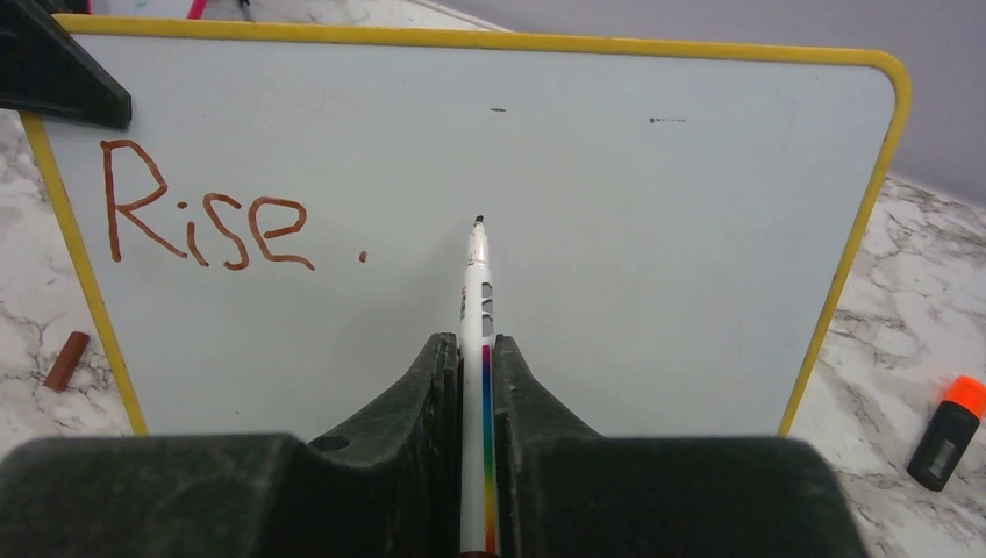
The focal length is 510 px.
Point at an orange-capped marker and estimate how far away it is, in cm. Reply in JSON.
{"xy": [954, 424], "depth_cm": 38.7}
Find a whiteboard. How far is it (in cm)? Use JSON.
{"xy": [669, 165], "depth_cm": 21.1}
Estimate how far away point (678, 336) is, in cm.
24.9
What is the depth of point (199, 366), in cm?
23.4
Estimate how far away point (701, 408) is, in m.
0.271
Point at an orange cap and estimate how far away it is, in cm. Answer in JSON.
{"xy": [963, 392], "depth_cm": 40.4}
